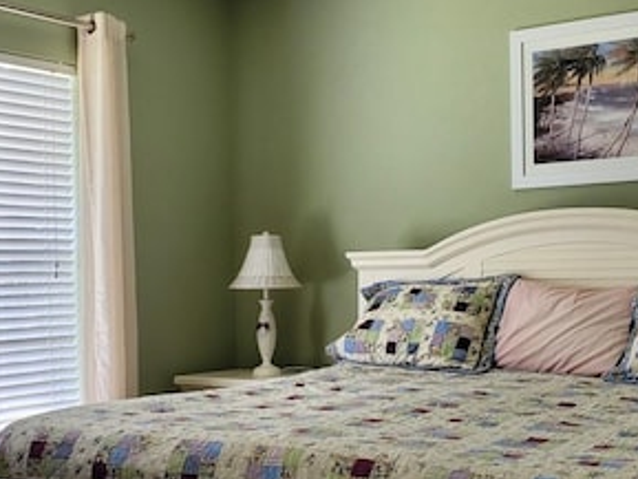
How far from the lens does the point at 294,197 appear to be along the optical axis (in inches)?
192

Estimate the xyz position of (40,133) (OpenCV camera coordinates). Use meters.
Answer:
(-1.07, -0.40, 4.21)

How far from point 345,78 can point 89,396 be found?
5.77 ft

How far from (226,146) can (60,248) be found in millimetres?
1101

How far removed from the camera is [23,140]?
4141mm

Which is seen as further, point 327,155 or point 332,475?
point 327,155

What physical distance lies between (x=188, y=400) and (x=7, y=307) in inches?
46.6

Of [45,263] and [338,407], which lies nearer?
[338,407]

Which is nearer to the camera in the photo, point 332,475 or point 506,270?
point 332,475

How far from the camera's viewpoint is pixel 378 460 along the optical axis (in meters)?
2.23

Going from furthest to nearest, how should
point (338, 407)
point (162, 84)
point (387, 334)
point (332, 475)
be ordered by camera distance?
point (162, 84), point (387, 334), point (338, 407), point (332, 475)

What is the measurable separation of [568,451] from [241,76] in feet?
10.6

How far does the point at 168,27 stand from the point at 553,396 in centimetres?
260

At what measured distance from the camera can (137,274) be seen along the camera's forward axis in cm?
458

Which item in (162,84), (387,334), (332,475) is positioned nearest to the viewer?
(332,475)

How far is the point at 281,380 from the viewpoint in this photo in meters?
3.65

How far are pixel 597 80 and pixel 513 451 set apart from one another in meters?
2.17

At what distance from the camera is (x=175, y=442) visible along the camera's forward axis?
2554mm

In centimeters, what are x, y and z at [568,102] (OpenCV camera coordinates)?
(97, -53, 409)

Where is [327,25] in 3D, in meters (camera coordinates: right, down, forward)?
(0.04, -0.95, 4.80)

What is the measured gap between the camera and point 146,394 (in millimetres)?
4647

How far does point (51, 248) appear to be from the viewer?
4233 millimetres

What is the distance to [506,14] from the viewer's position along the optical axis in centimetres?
428
